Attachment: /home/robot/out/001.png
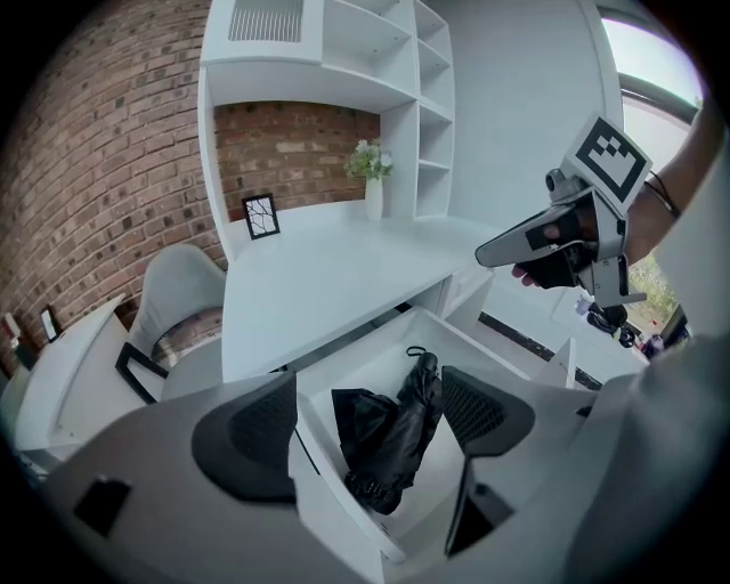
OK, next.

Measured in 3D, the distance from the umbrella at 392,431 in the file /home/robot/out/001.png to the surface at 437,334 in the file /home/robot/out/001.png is 23.1 cm.
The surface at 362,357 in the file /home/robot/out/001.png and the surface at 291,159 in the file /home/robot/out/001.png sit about 76.7 cm from each other.
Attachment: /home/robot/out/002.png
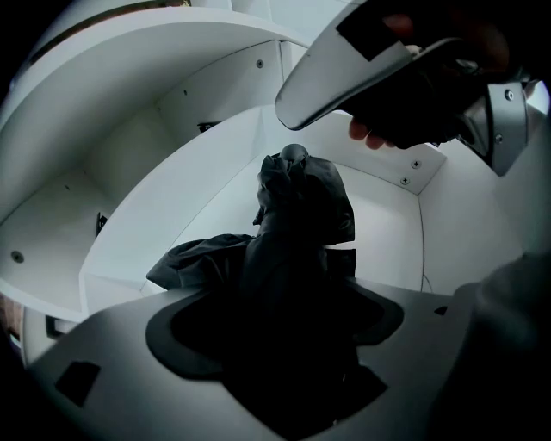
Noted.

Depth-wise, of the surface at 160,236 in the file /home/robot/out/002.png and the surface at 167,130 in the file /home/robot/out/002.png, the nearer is the surface at 160,236 in the file /home/robot/out/002.png.
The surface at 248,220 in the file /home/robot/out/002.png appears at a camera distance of 13.8 cm.
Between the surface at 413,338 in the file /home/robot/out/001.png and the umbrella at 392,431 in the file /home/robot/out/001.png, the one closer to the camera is the umbrella at 392,431 in the file /home/robot/out/001.png.
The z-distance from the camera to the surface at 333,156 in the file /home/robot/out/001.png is 66.3 cm.
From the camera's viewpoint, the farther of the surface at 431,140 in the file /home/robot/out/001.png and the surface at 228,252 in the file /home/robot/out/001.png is the surface at 431,140 in the file /home/robot/out/001.png.
